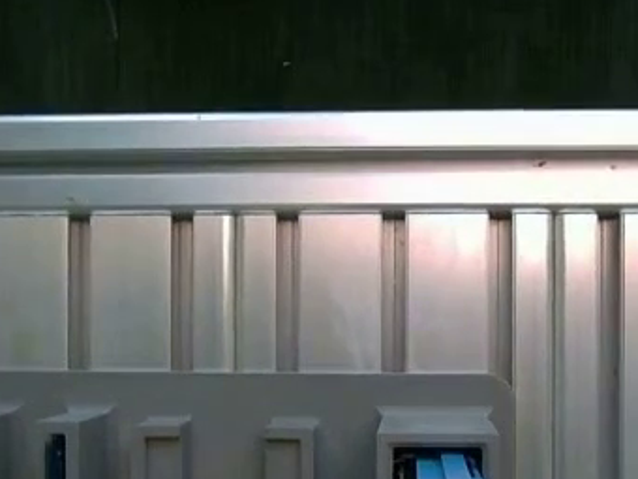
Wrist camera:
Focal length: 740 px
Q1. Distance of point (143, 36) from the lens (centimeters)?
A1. ~117.8 cm

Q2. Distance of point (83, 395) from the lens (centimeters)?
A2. ~27.9 cm

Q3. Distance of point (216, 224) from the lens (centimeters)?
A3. ~28.5 cm

